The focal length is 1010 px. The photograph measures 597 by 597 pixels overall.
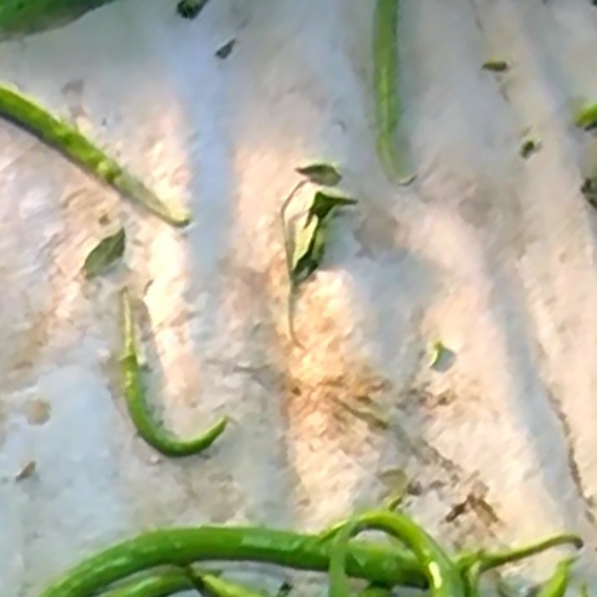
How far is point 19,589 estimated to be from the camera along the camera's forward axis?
481 millimetres

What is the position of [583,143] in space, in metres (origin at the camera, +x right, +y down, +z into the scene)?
(0.177, -0.096, 0.647)

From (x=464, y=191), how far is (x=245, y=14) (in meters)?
0.209

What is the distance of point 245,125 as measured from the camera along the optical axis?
2.084 ft

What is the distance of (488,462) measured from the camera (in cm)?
53.4

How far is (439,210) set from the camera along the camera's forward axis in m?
0.612

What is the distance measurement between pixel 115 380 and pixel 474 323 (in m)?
0.203

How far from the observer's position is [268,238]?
0.596m

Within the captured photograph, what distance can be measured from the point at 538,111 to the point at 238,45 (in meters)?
0.200

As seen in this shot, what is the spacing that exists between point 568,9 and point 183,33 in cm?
26.6

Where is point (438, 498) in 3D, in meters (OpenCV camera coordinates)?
(0.072, 0.104, 0.528)

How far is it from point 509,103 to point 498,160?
0.045 m

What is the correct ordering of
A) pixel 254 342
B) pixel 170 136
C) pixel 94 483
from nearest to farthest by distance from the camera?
pixel 94 483
pixel 254 342
pixel 170 136

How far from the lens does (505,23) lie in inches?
28.28

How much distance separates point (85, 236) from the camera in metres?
0.585

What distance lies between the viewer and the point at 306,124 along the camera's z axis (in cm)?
62.8

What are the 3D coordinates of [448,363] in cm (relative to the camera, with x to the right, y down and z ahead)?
(8.3, 3.6, 56.5)

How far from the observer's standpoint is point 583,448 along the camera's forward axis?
539 mm

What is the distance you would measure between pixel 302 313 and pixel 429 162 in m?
0.134

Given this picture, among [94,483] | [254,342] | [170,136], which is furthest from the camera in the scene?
[170,136]

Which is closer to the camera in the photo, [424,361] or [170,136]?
[424,361]

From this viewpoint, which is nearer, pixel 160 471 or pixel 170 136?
pixel 160 471

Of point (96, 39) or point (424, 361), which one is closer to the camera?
point (424, 361)
